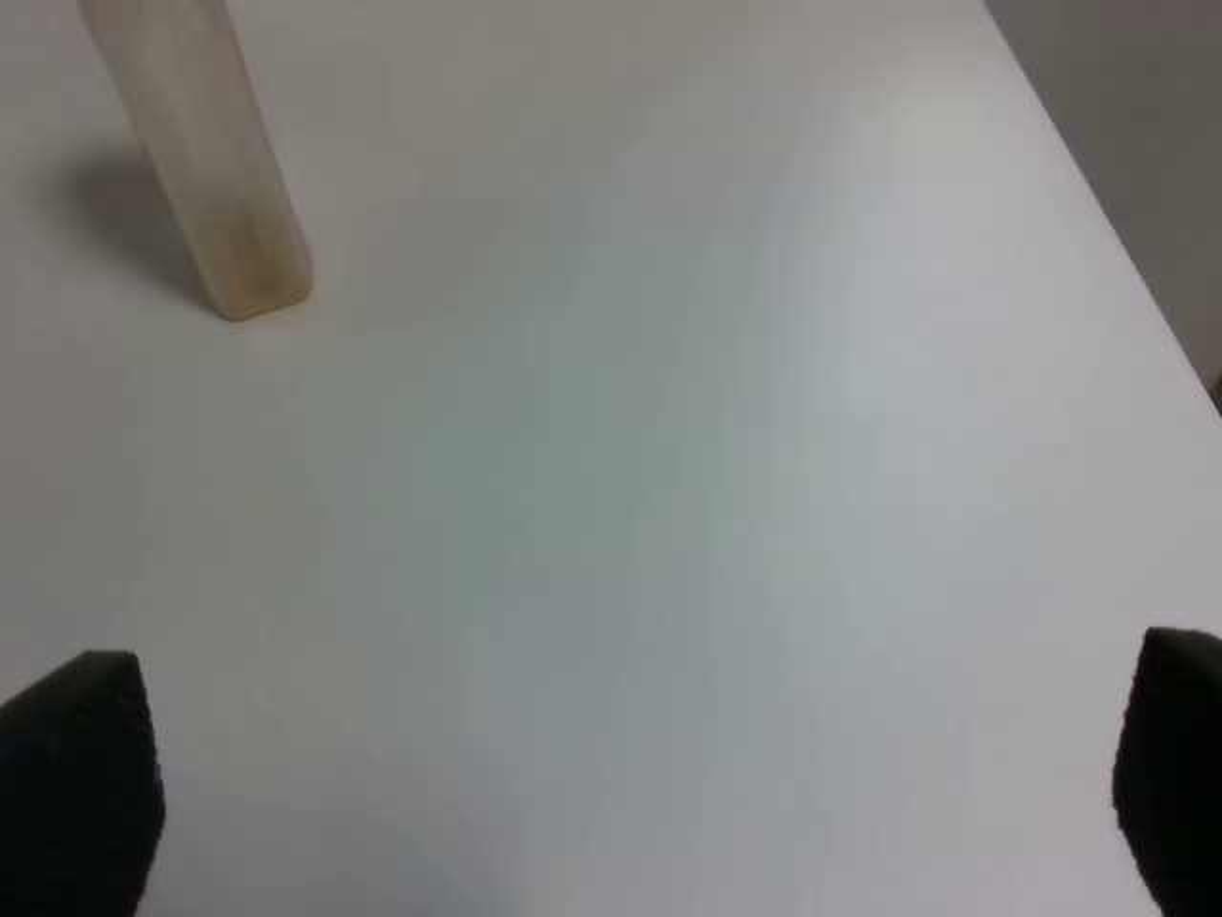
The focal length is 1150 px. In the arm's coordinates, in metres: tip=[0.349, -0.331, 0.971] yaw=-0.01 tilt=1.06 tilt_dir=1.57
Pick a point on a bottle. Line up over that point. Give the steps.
Bottle: pixel (201, 151)
Going straight down, the gripper lands: below the image
Error right in the image ≈ -0.143 m
Error up in the image ≈ 0.280 m
Image right, in the arm's axes = (cos(yaw), sin(yaw)) = (cos(-0.01), sin(-0.01)) = (1.000, -0.010)
Image up, in the arm's axes = (-sin(yaw), cos(yaw)) = (0.010, 1.000)
Move = error right · image right + error up · image up = -0.143 · (1.000, -0.010) + 0.280 · (0.010, 1.000) = (-0.140, 0.281) m
New position = tip + move = (0.349, -0.331) + (-0.140, 0.281) = (0.209, -0.050) m
Length of the move = √((-0.140)² + 0.281²) = 0.314 m
Lined up to begin with (within 0.02 m)? 0.314 ≥ 0.02, so no
